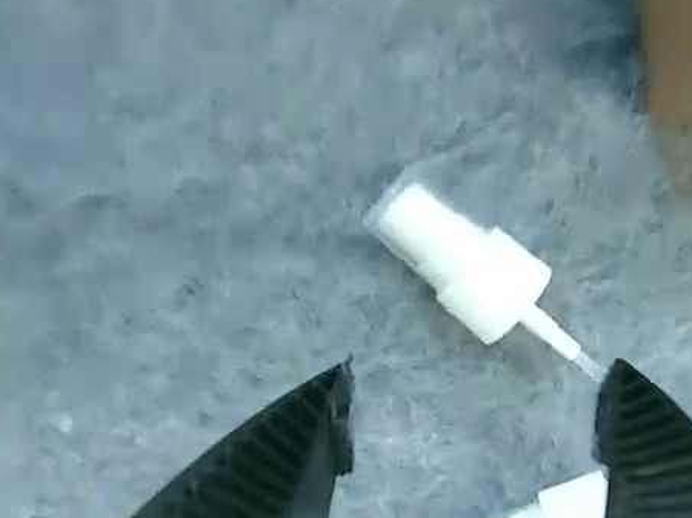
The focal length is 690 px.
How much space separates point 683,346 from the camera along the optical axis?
6.54 inches

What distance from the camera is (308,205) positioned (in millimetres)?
169

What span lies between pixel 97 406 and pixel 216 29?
97 millimetres

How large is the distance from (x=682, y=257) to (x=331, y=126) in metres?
0.090

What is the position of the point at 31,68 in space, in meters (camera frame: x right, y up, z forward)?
(-0.074, 0.045, 0.171)

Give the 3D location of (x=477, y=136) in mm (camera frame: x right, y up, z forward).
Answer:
(31, 29, 165)

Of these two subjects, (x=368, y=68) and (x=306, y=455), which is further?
(x=368, y=68)

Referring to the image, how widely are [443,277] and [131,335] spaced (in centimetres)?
7.9

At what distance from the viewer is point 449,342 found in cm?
17.0

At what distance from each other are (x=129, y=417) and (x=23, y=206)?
2.27 inches

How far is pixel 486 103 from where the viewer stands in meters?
0.164

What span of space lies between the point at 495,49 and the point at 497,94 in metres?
0.010

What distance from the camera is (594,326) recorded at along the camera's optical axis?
16.7 centimetres

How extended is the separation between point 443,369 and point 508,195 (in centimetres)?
4.5

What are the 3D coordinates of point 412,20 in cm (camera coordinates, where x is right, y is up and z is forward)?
(1.6, 5.5, 16.4)

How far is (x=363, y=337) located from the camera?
17.1 centimetres

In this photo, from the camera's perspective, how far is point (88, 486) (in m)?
0.180

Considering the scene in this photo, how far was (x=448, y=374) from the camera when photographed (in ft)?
0.559

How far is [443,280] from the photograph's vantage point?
6.16 inches

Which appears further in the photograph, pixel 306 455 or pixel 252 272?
pixel 252 272
